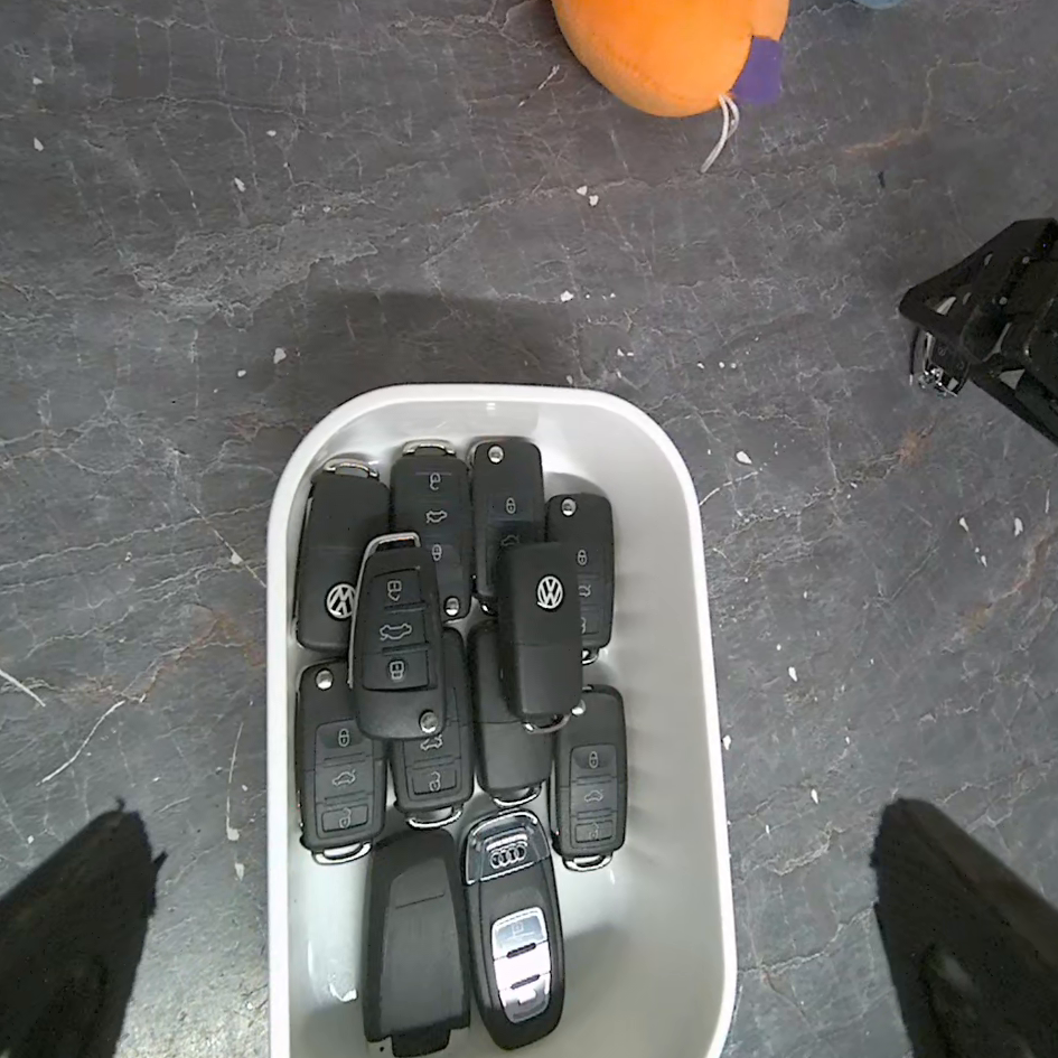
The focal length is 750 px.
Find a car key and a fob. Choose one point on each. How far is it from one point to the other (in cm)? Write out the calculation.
Car key: pixel (593, 739), depth ≈ 31.8 cm
Fob: pixel (518, 968), depth ≈ 29.4 cm
Gap in the image plane ≈ 8.2 cm
Depth gap = 31.8 - 29.4 = 2.4 cm
Distance = √(gap in the image plane² + depth gap²) = √(8.2² + 2.4²) = 8.5 cm
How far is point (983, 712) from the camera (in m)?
0.429
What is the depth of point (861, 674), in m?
0.400
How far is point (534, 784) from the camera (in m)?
0.307
